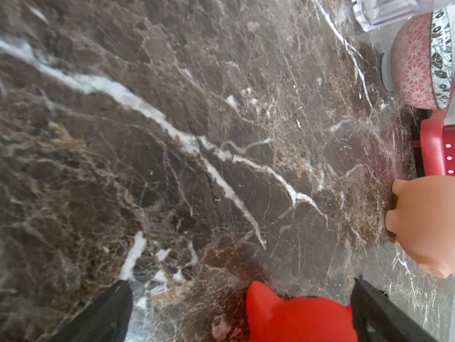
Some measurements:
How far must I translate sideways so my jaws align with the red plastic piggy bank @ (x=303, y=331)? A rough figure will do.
right 3 cm
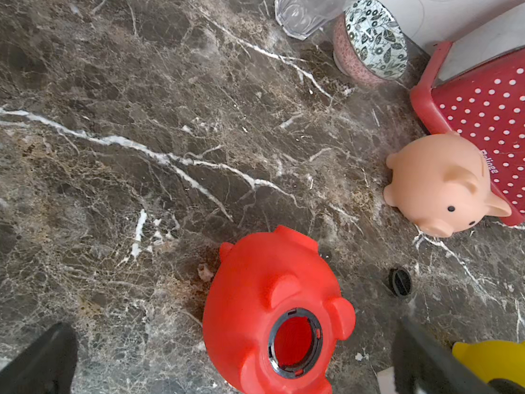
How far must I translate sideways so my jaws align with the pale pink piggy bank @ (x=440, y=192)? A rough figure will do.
right 24 cm
